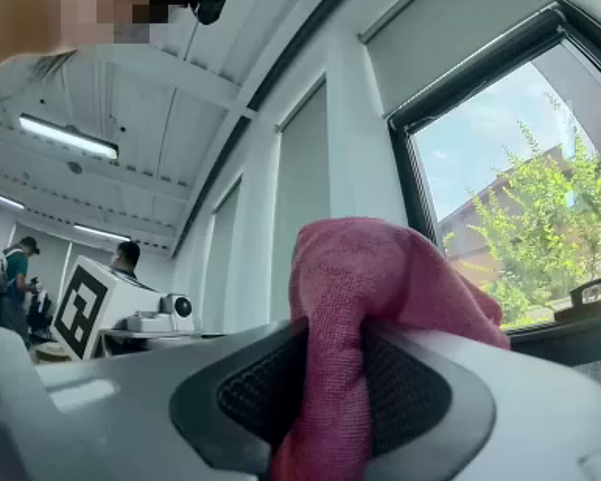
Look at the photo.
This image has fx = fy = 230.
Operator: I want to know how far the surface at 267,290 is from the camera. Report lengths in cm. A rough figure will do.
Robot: 127 cm
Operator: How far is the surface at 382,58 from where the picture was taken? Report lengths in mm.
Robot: 849 mm
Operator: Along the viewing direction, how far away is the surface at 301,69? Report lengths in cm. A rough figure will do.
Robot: 123 cm
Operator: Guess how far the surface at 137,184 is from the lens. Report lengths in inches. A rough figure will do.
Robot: 113 in
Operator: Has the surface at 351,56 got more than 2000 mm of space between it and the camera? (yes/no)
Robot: no
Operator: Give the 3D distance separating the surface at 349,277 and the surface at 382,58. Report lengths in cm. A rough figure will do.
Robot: 118 cm
